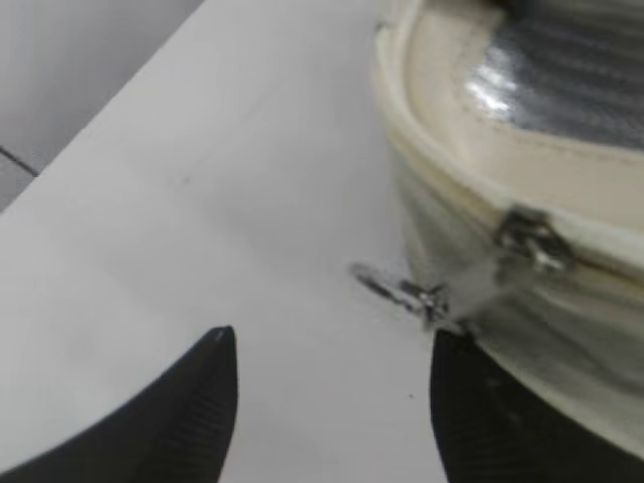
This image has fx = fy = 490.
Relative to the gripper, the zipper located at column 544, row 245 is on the right.
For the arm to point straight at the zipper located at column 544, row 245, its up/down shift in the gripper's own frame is 4.3 cm up.
